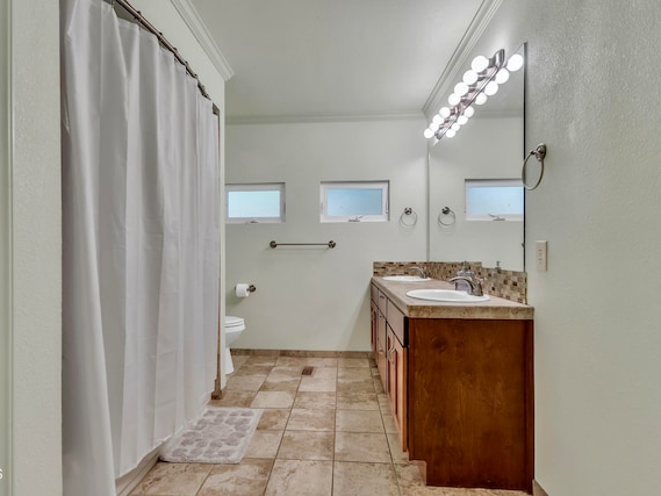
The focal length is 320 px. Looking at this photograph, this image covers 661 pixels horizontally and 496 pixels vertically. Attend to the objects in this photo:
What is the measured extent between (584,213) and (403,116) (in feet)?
7.38

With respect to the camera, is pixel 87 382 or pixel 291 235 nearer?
pixel 87 382

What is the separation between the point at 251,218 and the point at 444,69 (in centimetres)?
205

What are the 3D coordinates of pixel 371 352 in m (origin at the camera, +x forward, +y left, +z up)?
(3.05, -0.38, -0.99)

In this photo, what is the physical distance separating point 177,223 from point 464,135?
1958mm

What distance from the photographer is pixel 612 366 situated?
983 millimetres

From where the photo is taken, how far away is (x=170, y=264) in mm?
1325

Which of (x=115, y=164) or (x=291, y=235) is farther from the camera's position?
(x=291, y=235)

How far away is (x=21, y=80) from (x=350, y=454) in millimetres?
1933

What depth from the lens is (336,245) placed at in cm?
307

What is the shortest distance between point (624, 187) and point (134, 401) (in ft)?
5.65

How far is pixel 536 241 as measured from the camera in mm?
1393

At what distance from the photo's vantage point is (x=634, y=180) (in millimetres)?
913

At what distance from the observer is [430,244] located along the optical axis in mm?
2939

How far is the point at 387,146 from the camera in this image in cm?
306

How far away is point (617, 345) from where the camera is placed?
967 mm

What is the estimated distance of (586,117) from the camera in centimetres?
110

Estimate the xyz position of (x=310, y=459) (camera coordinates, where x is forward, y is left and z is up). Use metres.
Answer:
(1.59, 0.10, -1.05)

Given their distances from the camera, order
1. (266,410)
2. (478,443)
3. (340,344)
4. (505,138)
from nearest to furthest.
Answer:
(478,443) → (505,138) → (266,410) → (340,344)

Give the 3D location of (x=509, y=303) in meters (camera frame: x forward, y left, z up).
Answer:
(1.51, -0.81, -0.25)

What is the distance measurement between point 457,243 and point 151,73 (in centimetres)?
220

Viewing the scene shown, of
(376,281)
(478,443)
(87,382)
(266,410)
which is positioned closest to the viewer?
(87,382)

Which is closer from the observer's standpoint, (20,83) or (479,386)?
(20,83)
